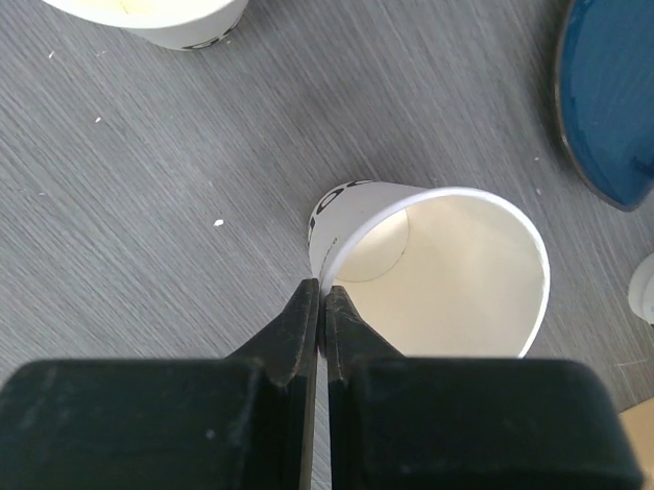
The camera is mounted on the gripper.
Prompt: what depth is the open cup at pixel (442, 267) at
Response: 20.2 centimeters.

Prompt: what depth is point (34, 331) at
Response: 23.3 centimeters.

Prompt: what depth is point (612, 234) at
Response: 28.8 centimeters.

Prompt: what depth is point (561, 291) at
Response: 29.4 centimeters.

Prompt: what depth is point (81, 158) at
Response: 21.4 centimeters.

